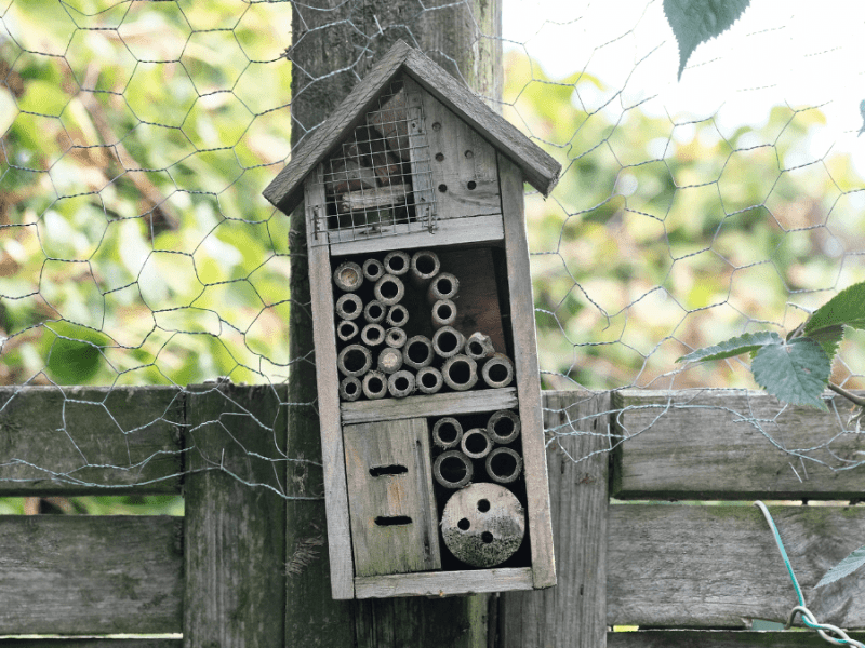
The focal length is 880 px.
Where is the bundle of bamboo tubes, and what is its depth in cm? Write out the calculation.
Pixel: (391, 325)
Edge pixels: (333, 280), (506, 386)
Span in pixels = √((506 − 333)² + (386 − 280)²) = 203 px
Physical span ≈ 10.7 cm
Depth = focal length × physical span / span in pixels = 880 × 10.7 / 203 = 46.4 cm
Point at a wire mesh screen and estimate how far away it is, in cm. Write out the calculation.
Pixel: (381, 174)
Edge pixels: (355, 240), (411, 92)
Span in pixels = √((411 − 355)² + (240 − 92)²) = 158 px
Physical span ≈ 8.5 cm
Depth = focal length × physical span / span in pixels = 880 × 8.5 / 158 = 47.3 cm
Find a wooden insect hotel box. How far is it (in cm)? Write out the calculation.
Pixel: (424, 335)
Edge pixels: (402, 45), (446, 594)
Span in pixels = √((446 − 402)² + (594 − 45)²) = 551 px
Physical span ≈ 29.1 cm
Depth = focal length × physical span / span in pixels = 880 × 29.1 / 551 = 46.5 cm
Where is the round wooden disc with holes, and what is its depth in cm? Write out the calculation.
Pixel: (483, 525)
Edge pixels: (444, 543), (521, 504)
Span in pixels = √((521 − 444)² + (543 − 504)²) = 86 px
Physical span ≈ 4.4 cm
Depth = focal length × physical span / span in pixels = 880 × 4.4 / 86 = 45.0 cm
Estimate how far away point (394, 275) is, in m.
0.47
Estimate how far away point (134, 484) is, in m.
0.55
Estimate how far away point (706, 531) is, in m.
0.55
